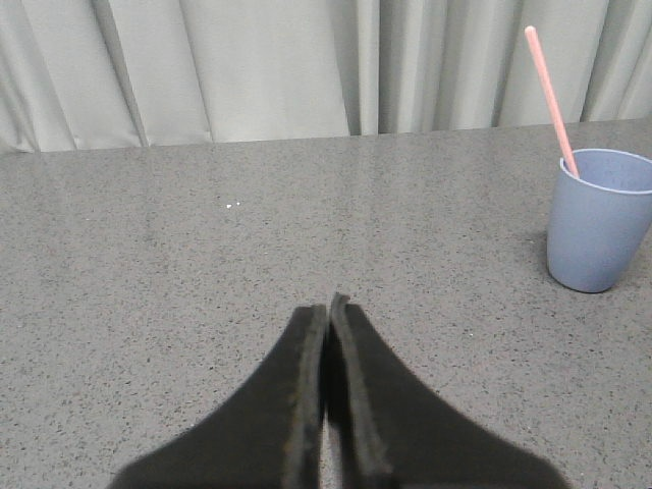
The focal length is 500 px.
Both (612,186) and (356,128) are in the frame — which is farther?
(356,128)

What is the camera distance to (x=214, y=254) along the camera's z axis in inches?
19.06

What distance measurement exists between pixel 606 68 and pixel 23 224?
78.7 cm

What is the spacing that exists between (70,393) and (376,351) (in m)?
0.33

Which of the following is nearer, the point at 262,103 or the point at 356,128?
the point at 262,103

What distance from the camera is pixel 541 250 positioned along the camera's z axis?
19.00 inches

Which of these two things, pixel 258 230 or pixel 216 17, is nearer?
pixel 258 230

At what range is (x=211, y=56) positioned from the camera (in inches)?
25.97

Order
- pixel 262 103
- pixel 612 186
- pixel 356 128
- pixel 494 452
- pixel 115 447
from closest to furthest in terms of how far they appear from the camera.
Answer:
1. pixel 494 452
2. pixel 115 447
3. pixel 612 186
4. pixel 262 103
5. pixel 356 128

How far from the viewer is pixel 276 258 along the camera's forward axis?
0.48m

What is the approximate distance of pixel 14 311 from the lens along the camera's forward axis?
0.42m

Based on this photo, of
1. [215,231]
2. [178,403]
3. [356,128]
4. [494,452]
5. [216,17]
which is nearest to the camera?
[494,452]

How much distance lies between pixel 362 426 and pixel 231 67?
0.65 metres

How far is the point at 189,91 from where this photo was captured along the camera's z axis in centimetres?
66.1

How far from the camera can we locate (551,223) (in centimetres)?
42.8

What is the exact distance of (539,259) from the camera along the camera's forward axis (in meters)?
0.47

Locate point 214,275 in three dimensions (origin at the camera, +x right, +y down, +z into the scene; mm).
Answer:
(-102, 49, 455)

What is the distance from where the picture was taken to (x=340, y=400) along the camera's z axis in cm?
9.2

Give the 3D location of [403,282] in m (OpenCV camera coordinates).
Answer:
(0.068, 0.054, 0.444)

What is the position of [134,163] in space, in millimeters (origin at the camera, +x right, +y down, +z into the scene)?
(-250, -76, 655)

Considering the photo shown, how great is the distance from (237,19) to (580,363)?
0.54 m

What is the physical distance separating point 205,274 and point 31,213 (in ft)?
0.79

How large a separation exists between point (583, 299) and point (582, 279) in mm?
17
